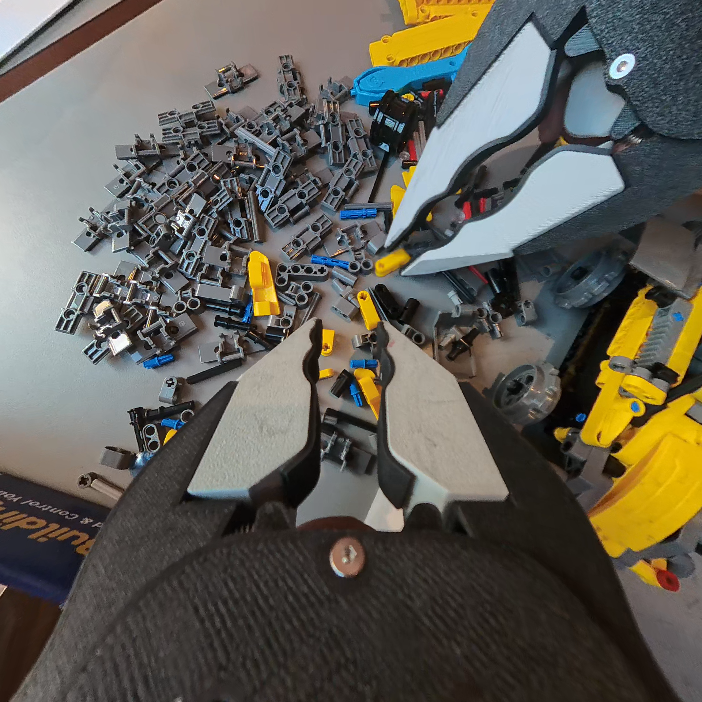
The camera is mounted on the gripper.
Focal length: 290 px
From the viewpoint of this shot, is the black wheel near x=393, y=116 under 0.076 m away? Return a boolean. False
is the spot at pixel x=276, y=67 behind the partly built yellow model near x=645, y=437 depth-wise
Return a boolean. True
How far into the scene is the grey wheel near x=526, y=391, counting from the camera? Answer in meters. 0.151 m
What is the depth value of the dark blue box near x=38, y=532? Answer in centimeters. 12.1 cm
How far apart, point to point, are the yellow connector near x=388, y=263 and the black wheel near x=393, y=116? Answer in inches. 3.6 in
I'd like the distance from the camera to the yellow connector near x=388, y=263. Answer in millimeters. 178 mm
